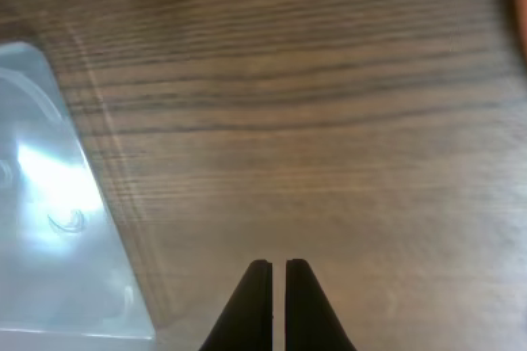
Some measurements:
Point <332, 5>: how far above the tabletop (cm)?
0.0
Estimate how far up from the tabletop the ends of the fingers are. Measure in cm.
7.5
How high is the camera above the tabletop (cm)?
14.4
